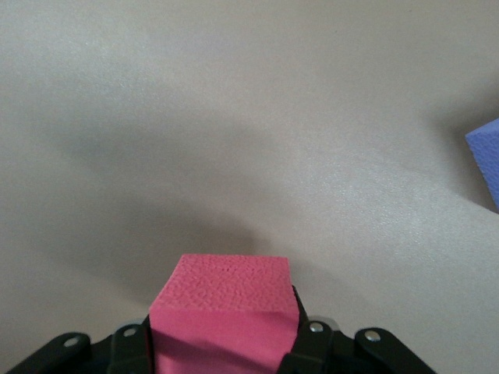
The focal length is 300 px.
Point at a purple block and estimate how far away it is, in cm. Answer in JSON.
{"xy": [482, 140], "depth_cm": 17.8}
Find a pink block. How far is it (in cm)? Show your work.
Location: (224, 313)
Endpoints: (150, 314), (298, 314)
Size in the image = 298 - 150 = 148 px
Real size: about 5.7 cm
Distance from the camera = focal length * real size / size in the image = 300 * 5.7 / 148 = 11.6 cm
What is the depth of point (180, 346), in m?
0.115
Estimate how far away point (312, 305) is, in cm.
20.5
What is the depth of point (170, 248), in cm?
20.6
